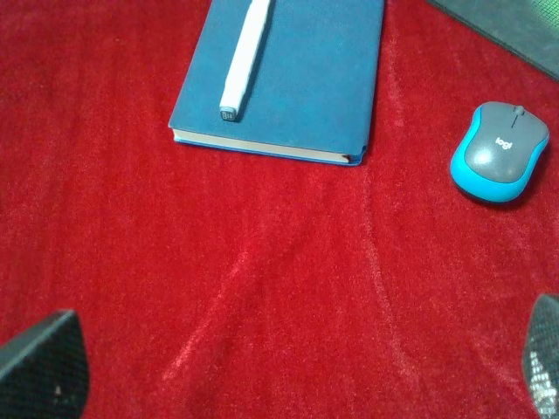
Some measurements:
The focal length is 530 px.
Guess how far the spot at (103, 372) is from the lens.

About 342 mm from the camera.

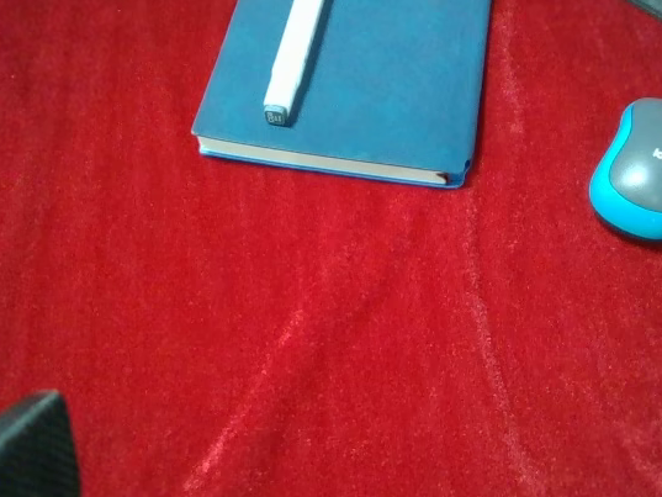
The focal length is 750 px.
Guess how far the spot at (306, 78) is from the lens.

About 441 mm from the camera.

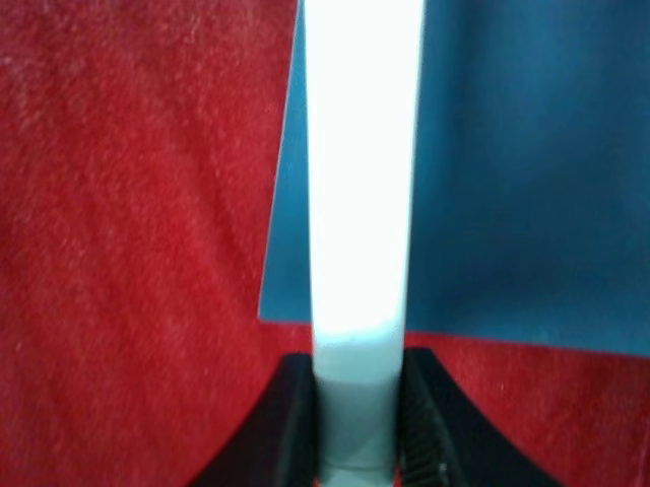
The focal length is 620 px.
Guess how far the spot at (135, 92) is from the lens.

About 197 mm from the camera.

